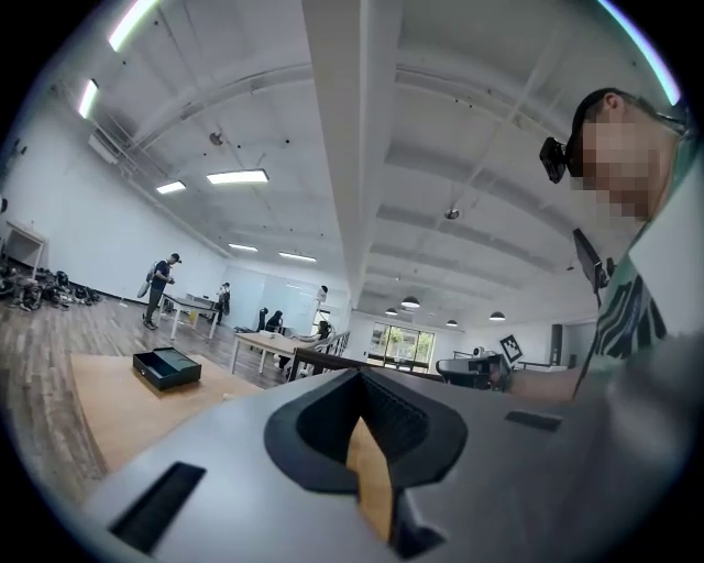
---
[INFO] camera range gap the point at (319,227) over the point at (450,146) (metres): 2.94
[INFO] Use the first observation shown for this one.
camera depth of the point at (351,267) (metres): 2.83
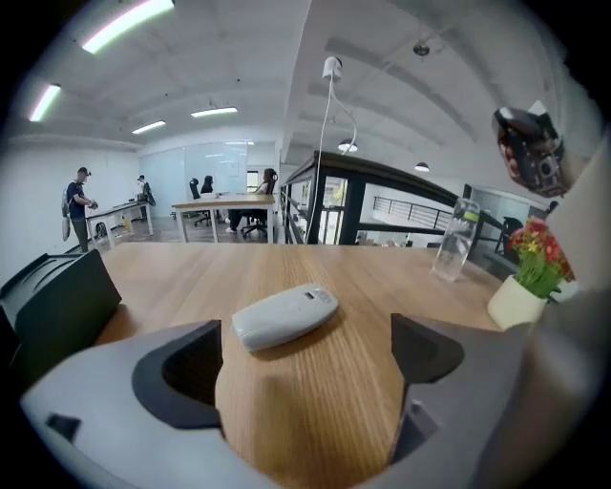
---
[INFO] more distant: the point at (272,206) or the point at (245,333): point at (272,206)
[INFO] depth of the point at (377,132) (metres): 4.15
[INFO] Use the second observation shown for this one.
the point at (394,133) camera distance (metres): 3.90
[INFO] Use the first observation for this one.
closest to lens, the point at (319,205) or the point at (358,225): point at (358,225)
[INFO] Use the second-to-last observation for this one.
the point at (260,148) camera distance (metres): 2.23
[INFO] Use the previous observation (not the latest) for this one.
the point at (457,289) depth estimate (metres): 5.67
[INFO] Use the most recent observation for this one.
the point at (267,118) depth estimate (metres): 3.63
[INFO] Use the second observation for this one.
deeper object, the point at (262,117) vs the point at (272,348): point at (262,117)
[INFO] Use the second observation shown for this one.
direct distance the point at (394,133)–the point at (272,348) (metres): 6.50
